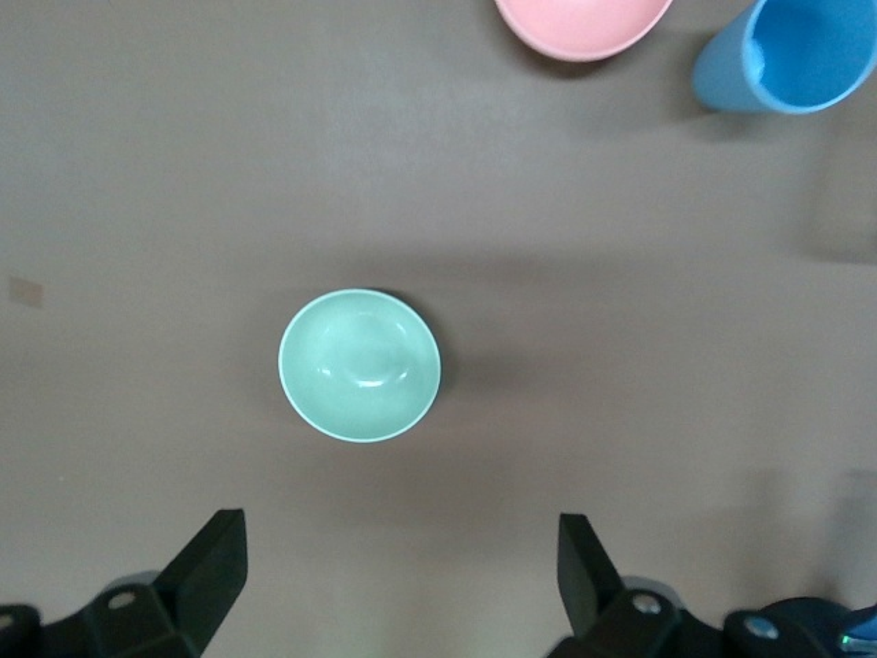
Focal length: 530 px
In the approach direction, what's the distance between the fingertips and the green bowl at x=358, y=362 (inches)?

12.9

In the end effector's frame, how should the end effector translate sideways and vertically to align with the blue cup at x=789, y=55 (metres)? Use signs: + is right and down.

+0.270, -0.235

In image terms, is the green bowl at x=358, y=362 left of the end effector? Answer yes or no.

Yes.

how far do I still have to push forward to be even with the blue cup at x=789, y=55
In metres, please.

0.250

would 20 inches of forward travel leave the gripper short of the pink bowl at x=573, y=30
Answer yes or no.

No.

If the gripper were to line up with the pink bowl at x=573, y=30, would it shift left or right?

right

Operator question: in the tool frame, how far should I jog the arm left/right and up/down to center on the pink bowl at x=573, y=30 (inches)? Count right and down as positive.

+4.5, -10.2

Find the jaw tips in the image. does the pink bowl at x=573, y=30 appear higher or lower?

Higher.

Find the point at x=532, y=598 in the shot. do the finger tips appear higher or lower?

Higher.

